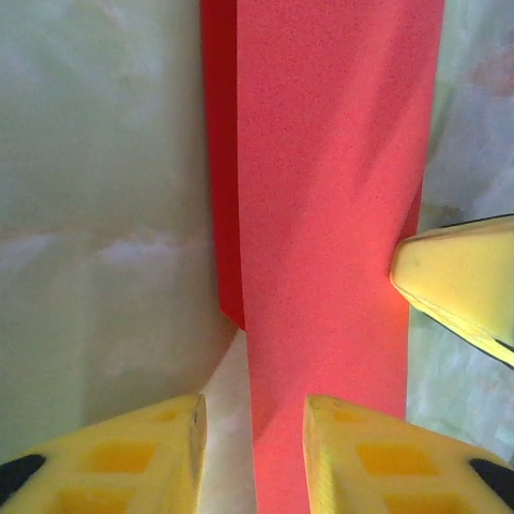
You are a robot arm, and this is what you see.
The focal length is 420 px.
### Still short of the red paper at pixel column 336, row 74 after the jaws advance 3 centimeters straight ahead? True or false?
True

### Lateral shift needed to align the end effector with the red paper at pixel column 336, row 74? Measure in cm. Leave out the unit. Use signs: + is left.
-2.0

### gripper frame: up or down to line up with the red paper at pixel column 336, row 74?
up

